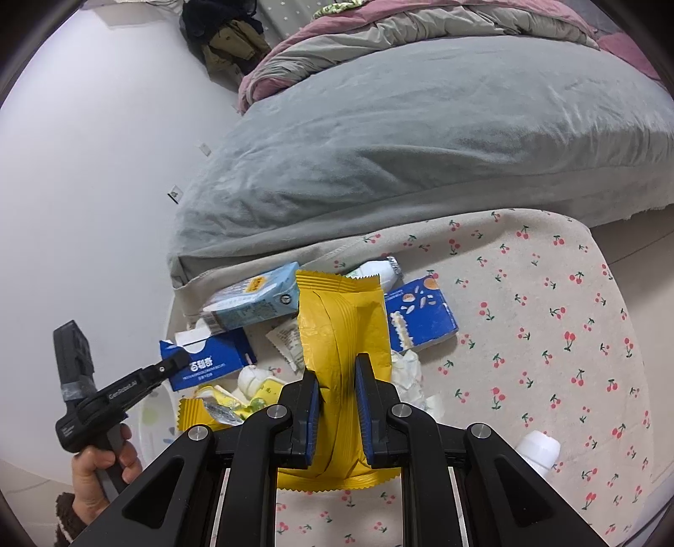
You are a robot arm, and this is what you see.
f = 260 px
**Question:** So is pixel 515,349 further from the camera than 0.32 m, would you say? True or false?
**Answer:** False.

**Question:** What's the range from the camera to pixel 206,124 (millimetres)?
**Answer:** Approximately 1312 mm.

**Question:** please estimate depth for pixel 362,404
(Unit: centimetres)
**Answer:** Approximately 8.3 cm.

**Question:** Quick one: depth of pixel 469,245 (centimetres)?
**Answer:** Approximately 24.0 cm.

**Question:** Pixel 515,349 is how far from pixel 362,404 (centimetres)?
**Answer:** Approximately 17.4 cm.

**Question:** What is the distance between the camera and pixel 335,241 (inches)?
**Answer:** Approximately 10.3 in.

